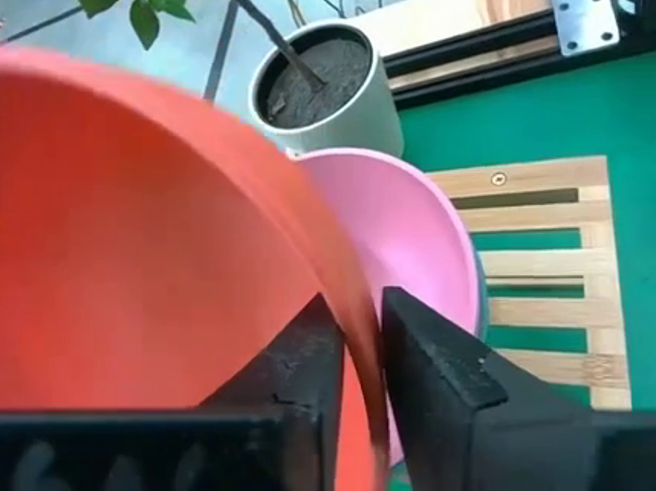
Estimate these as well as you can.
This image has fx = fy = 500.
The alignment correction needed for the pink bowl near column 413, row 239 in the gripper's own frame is 3.8 cm to the right and 4.0 cm down.
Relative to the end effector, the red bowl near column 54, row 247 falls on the left.
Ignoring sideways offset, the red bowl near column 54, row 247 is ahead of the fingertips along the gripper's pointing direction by 4.6 cm.
